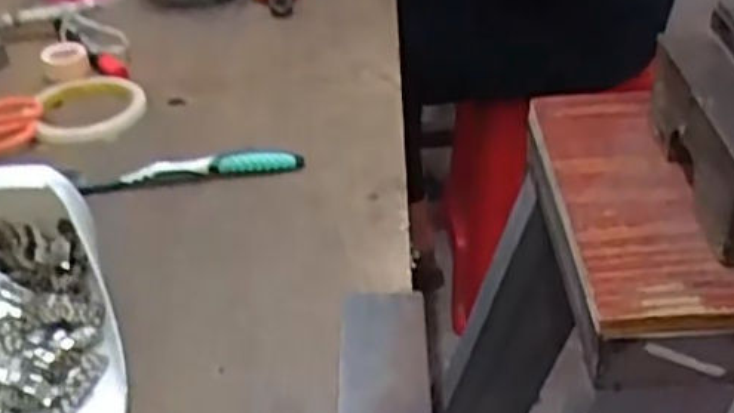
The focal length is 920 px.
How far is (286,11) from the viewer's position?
0.946 meters

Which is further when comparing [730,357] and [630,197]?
[630,197]

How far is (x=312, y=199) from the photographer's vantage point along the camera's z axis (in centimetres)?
67.0

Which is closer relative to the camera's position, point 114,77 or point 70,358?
point 70,358

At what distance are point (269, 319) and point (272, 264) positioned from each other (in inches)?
2.11

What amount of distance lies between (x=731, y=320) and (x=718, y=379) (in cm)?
5.2

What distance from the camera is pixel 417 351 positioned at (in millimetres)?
517

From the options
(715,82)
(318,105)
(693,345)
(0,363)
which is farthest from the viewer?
(318,105)

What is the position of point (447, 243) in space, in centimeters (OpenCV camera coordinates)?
(14.1, 6.5, 161.2)

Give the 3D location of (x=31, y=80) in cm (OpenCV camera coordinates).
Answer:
(-30.3, -11.4, 84.6)

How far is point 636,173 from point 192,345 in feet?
1.257

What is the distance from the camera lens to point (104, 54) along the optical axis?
0.855m

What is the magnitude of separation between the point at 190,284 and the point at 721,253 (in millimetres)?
355

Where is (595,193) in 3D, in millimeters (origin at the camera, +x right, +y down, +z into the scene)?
(176, -10, 703)

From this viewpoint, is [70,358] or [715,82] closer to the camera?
[70,358]

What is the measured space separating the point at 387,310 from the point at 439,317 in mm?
1103

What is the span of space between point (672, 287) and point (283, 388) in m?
0.272

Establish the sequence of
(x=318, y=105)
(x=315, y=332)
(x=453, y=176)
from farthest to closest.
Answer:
(x=453, y=176), (x=318, y=105), (x=315, y=332)

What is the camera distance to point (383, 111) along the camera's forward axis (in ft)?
2.525

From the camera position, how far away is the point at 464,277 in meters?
1.528

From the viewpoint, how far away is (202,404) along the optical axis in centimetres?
50.2

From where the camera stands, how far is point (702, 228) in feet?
2.138

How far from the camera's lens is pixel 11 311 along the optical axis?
0.515 m
